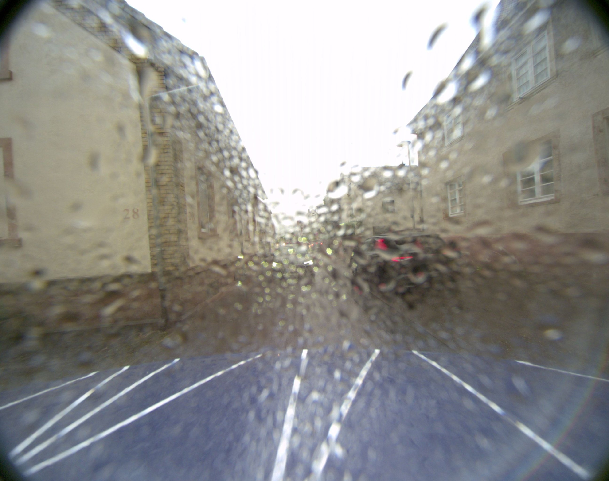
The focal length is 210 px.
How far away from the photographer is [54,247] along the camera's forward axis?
400 centimetres

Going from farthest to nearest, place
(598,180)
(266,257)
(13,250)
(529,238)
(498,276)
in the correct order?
(266,257), (498,276), (529,238), (598,180), (13,250)

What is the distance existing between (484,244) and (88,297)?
422 inches

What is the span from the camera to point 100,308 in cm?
403

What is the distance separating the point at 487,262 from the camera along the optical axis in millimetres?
7204

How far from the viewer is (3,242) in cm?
394

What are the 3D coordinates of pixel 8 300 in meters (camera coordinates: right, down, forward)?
(-5.41, 1.06, 3.89)

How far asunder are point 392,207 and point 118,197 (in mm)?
22076

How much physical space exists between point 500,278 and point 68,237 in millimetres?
11009

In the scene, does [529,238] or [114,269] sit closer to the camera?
[114,269]

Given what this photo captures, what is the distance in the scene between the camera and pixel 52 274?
159 inches

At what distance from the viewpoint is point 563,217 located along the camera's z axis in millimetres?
5080

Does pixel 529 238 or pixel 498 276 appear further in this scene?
pixel 498 276

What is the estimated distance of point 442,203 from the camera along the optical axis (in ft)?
30.6

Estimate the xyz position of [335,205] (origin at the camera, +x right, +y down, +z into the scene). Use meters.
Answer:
(4.10, -5.09, 29.11)

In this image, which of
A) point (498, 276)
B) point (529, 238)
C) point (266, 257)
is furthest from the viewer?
point (266, 257)

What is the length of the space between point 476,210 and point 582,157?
2.97 metres

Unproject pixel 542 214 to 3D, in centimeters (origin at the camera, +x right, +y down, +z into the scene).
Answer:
(613, -73, 554)

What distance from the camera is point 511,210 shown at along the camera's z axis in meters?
6.34

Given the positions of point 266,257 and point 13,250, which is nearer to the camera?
point 13,250

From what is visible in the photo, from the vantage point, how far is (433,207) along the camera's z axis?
9924 mm

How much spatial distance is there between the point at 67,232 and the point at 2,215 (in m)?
1.13

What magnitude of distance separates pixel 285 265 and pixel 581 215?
310 inches
